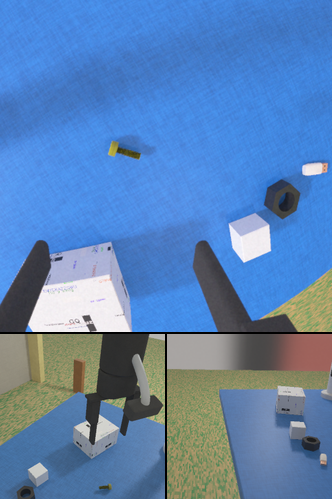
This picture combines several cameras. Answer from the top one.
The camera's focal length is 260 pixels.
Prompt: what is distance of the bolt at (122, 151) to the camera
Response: 25.7 cm

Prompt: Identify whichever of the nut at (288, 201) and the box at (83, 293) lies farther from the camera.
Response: The nut

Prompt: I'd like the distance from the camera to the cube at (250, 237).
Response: 27.5 cm

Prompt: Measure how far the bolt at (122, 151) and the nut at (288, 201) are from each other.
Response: 21.1 cm

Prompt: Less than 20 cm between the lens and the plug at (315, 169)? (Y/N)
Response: N

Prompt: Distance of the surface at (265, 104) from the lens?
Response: 28.4 cm

